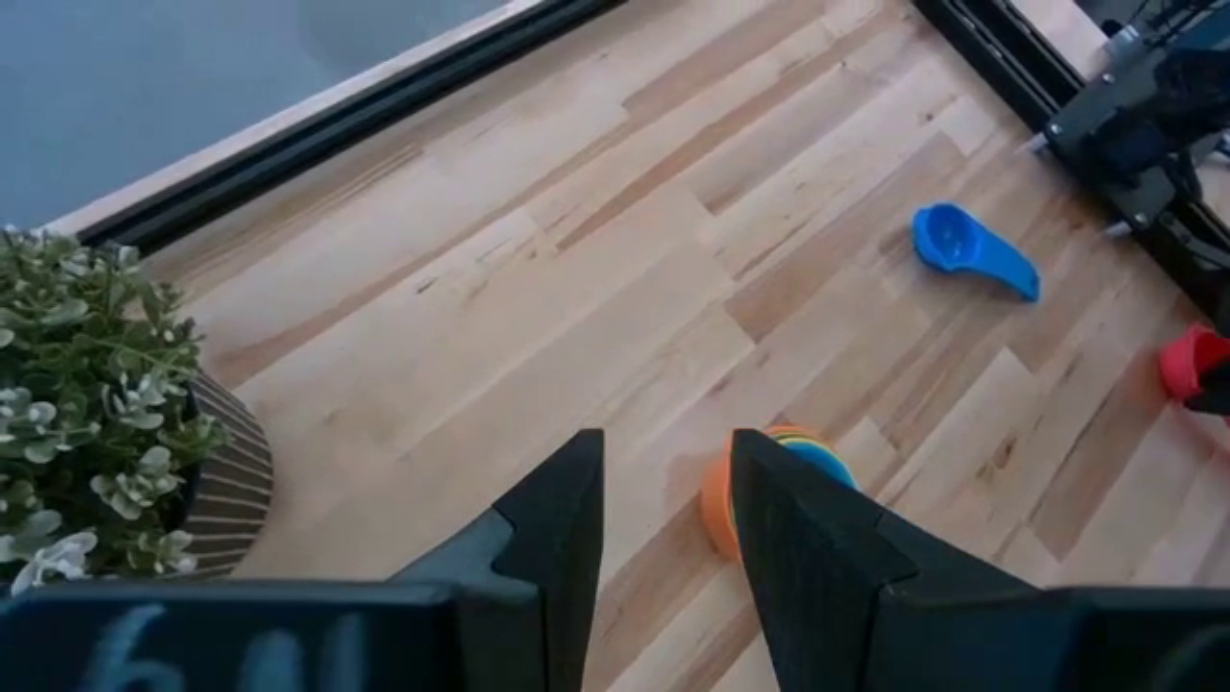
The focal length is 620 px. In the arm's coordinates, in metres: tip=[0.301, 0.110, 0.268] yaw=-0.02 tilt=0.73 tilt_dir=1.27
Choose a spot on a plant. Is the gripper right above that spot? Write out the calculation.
Plant: at (104, 433)
Where the gripper would land: (526, 542)
Offset right in the picture ≈ -0.141 m
Offset up in the picture ≈ 0.021 m
Picture right, in the arm's axes = (cos(yaw), sin(yaw)) = (cos(-0.02), sin(-0.02)) = (1.000, -0.020)
Picture up, in the arm's axes = (-sin(yaw), cos(yaw)) = (0.020, 1.000)
Move = offset right · picture right + offset up · picture up = -0.141 · (1.000, -0.020) + 0.021 · (0.020, 1.000) = (-0.141, 0.024) m
Target = tip + move = (0.301, 0.110) + (-0.141, 0.024) = (0.160, 0.134) m
Distance to move = √((-0.141)² + 0.024²) = 0.143 m
Lined up (within 0.02 m)? 0.143 ≥ 0.02, so no
